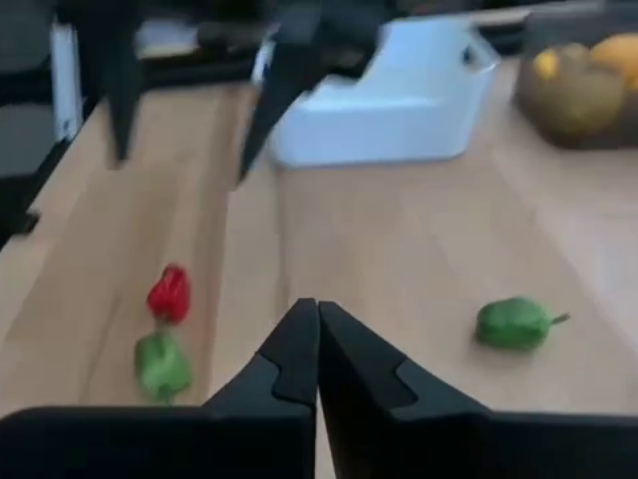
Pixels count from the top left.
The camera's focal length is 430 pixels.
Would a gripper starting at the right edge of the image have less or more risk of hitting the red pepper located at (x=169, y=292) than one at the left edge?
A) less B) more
A) less

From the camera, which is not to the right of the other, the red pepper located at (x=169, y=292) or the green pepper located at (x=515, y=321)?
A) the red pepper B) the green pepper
A) the red pepper

